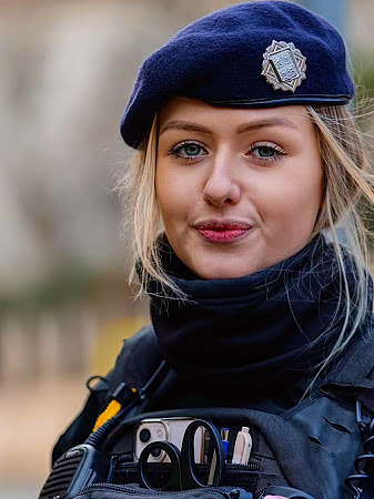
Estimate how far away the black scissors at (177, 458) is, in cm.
291.7
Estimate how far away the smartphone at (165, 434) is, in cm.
298.1
